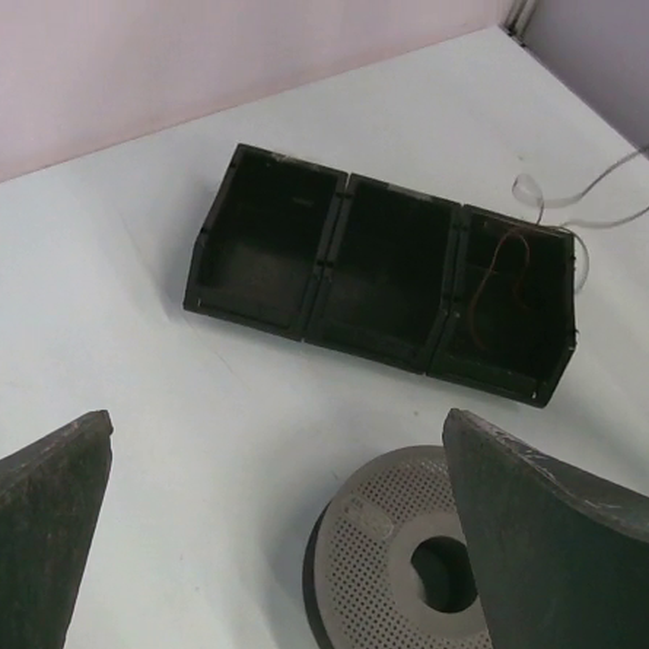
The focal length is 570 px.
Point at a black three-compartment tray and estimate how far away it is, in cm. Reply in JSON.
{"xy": [360, 266], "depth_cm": 62.9}
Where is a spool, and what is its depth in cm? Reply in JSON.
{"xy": [393, 608], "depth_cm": 41.0}
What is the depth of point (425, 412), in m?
0.56
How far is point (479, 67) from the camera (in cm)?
83.1
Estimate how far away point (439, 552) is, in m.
0.45
